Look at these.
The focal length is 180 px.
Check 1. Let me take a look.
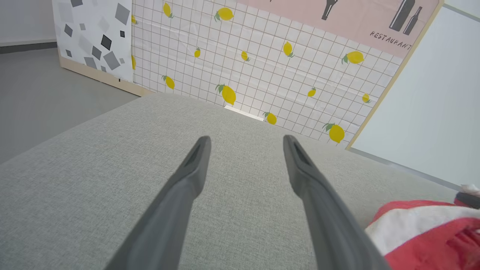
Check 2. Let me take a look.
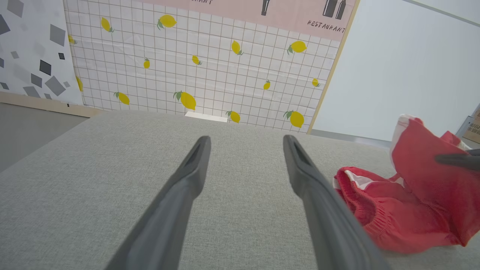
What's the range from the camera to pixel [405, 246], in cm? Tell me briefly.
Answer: Pixel [405, 246] sits 20 centimeters from the camera.
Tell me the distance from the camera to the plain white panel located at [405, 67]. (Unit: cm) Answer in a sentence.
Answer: From the viewpoint of this photo, the plain white panel located at [405, 67] is 101 centimeters away.
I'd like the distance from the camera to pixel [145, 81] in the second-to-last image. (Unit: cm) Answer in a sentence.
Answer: The z-distance from the camera to pixel [145, 81] in the second-to-last image is 106 centimeters.
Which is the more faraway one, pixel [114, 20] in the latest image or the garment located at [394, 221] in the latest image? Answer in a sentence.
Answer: In terms of distance to the camera, between pixel [114, 20] in the latest image and the garment located at [394, 221] in the latest image the larger belongs to pixel [114, 20] in the latest image.
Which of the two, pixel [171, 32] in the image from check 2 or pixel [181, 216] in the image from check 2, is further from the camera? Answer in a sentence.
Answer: Of pixel [171, 32] in the image from check 2 and pixel [181, 216] in the image from check 2, the one sitting further away is pixel [171, 32] in the image from check 2.
